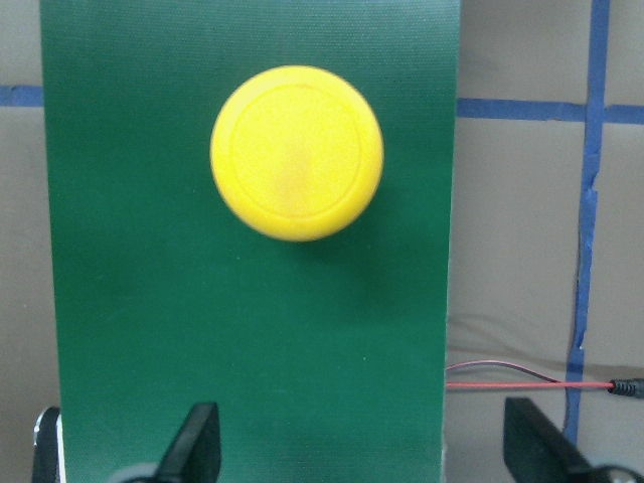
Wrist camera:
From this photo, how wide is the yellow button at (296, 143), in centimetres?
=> 4.9 cm, roughly.
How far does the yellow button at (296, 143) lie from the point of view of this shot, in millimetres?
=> Estimated at 129 mm.
